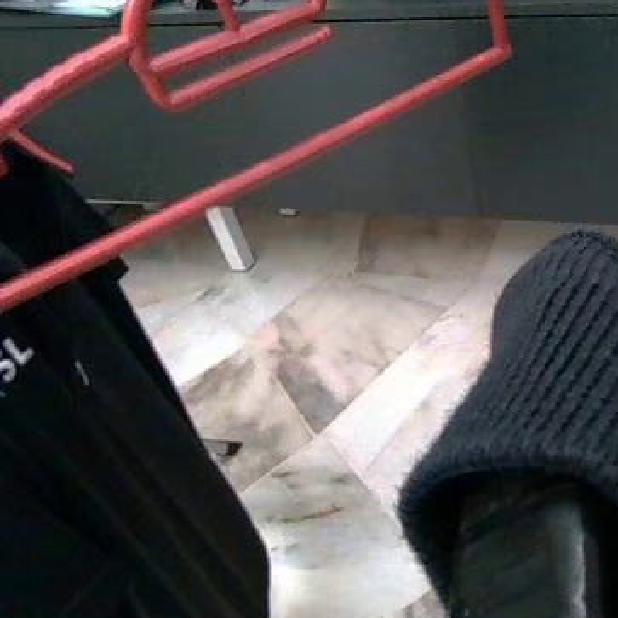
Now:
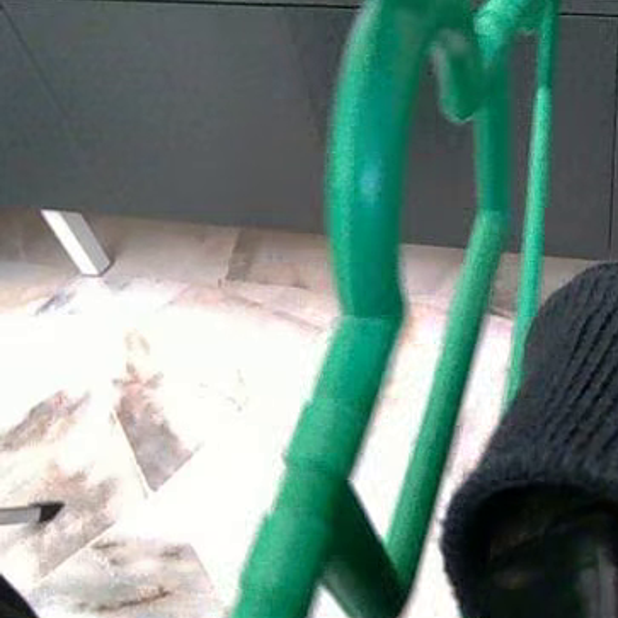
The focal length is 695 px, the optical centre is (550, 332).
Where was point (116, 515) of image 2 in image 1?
[287, 451]
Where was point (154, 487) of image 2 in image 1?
[316, 431]
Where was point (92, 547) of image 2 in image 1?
[271, 475]
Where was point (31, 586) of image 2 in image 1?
hidden
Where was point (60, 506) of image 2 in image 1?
[239, 445]
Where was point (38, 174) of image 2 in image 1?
[221, 174]
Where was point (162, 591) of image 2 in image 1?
[335, 508]
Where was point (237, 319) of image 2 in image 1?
[371, 301]
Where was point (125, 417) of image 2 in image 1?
[283, 379]
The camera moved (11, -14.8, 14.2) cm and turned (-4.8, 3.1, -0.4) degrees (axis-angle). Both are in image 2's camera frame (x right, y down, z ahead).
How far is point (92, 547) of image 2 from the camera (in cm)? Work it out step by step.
In image 1: (271, 475)
Lens distortion: too large to triangulate
Depth ≈ 87.1 cm
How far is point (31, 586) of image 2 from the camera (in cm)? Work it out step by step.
In image 1: hidden, so can't triangulate
Depth ≈ 83.6 cm
